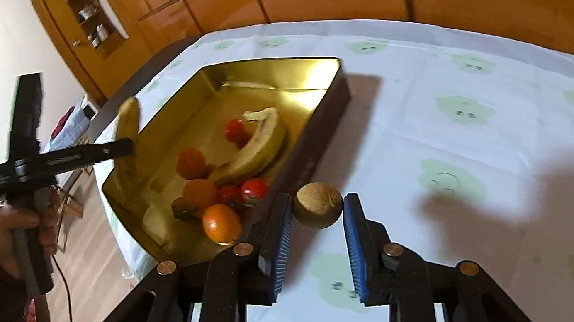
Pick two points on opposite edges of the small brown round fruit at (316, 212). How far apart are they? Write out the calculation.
Physical span ≈ 2.2 cm
Edges: (316, 229), (318, 182)
Span in the image = √((318 − 316)² + (229 − 182)²) = 47 px
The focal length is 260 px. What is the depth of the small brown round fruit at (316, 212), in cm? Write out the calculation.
Distance = focal length × physical span / span in the image = 260 × 2.2 / 47 = 12.2 cm
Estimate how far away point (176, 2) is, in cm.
77.4
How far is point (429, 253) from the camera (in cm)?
17.2
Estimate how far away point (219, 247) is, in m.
0.223
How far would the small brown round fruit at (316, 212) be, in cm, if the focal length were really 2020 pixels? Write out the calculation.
Distance = focal length × physical span / span in the image = 2020 × 2.2 / 47 = 94.6 cm
